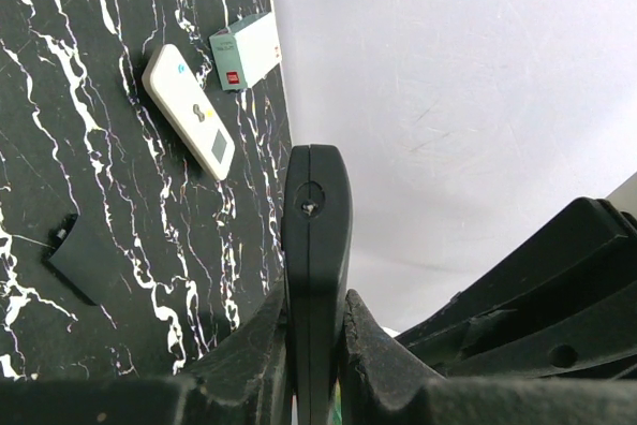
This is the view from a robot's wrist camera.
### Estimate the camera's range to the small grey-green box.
The depth is 482 mm.

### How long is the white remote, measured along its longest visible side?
Around 132 mm long.

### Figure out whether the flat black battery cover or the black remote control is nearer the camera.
That's the black remote control.

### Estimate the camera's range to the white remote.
397 mm from the camera.

